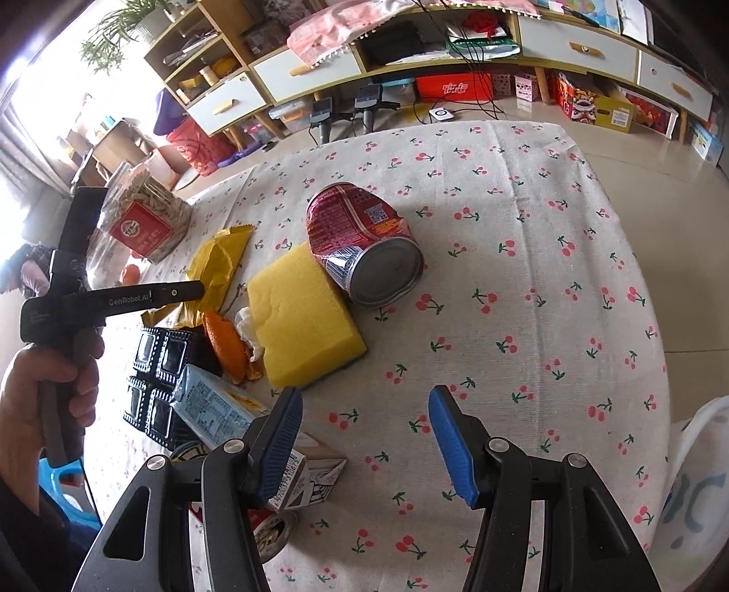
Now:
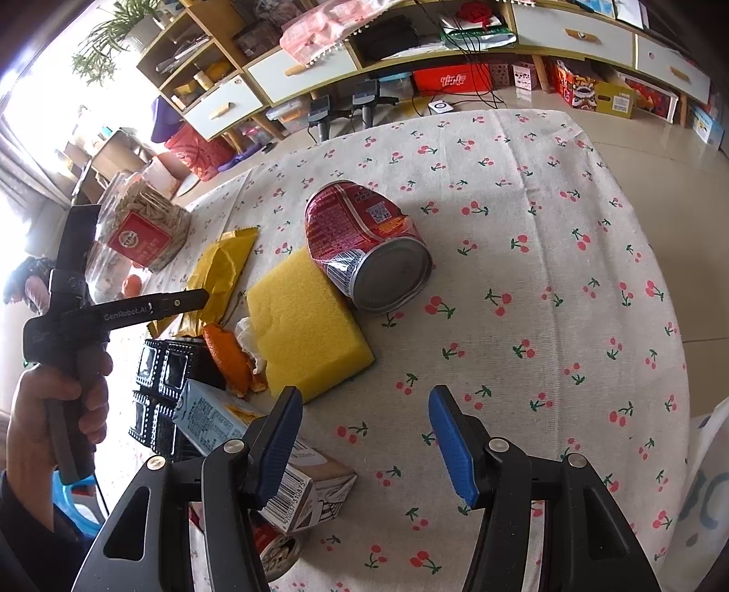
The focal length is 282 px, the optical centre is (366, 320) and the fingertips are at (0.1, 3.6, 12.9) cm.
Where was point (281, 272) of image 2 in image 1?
[281, 265]
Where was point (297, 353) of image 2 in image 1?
[294, 341]
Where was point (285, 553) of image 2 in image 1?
[275, 536]
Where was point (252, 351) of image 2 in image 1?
[251, 340]
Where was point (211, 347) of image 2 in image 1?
[211, 334]
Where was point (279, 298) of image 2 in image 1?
[278, 289]
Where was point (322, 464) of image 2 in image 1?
[314, 447]
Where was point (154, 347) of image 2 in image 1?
[153, 333]
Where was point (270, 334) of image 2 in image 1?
[269, 323]
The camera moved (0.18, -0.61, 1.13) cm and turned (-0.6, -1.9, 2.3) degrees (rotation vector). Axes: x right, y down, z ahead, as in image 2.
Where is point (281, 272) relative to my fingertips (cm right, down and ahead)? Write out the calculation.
Match in image 1: (281, 265)
Lens distortion: small
Corrected for the turn = (281, 265) rotated by (0.6, 1.9, -2.3) degrees = (289, 266)
Parallax in x = 289 - 281 = 8 px, too small to triangulate
Depth by eye ≈ 17.6 cm
Right of the camera ≈ -5.5 cm
Down from the camera ≈ -3.2 cm
Offset = (right, down, depth) - fingertips = (-5.5, -3.2, 17.6) - (0.1, 3.6, 12.9) = (-5.6, -6.8, 4.7) cm
Between the fingers? no
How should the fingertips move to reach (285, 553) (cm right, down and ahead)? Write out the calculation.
Match in image 1: (275, 536)
Lens distortion: too large to triangulate
Depth by eye ≈ 11.8 cm
Right of the camera ≈ -4.7 cm
Down from the camera ≈ 13.7 cm
Offset = (right, down, depth) - fingertips = (-4.7, 13.7, 11.8) - (0.1, 3.6, 12.9) = (-4.8, 10.1, -1.1) cm
Between the fingers? no
